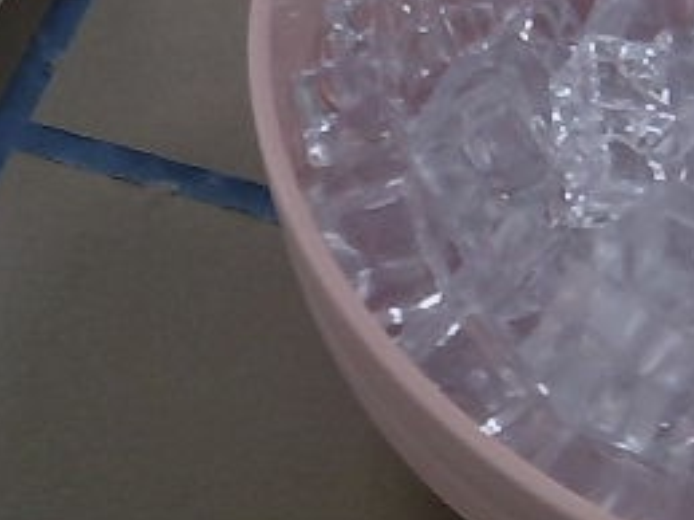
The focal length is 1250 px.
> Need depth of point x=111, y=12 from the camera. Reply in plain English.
Measured from the camera, point x=111, y=12 is 13.4 in away.
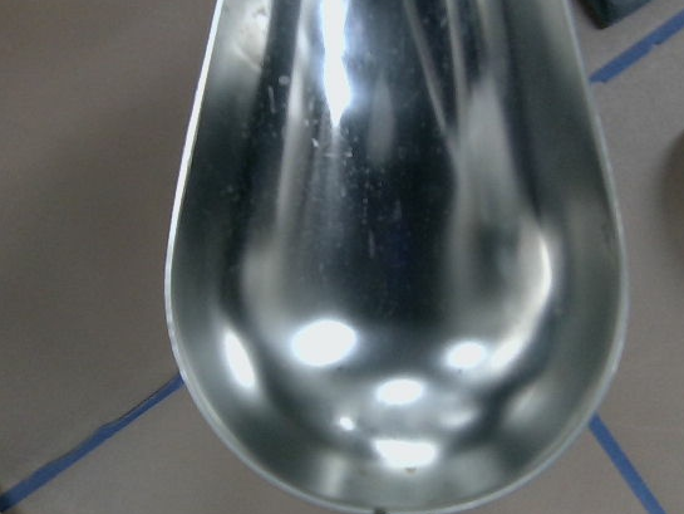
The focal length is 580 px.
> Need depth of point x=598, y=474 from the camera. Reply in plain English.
Measured from the camera, point x=598, y=474 is 15.6 in away.
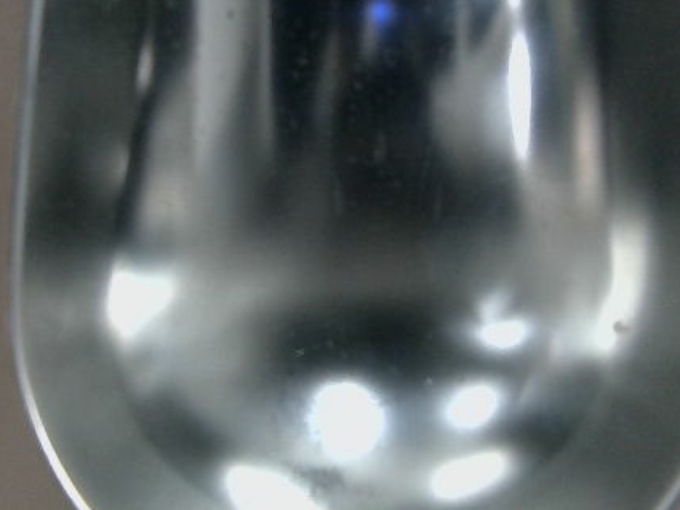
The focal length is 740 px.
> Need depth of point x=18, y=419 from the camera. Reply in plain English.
Measured from the camera, point x=18, y=419 is 8.7 in away.
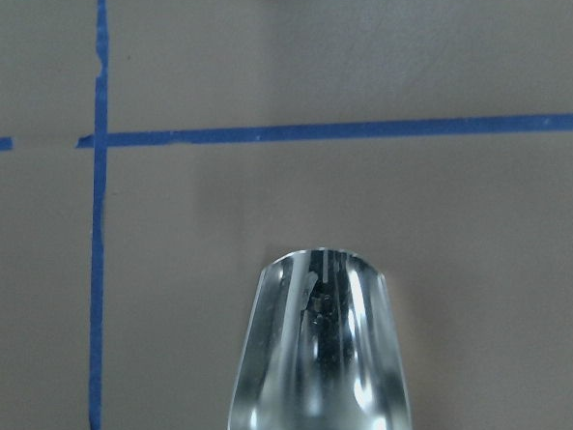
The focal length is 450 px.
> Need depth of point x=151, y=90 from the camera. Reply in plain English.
Measured from the camera, point x=151, y=90 is 12.1 in away.
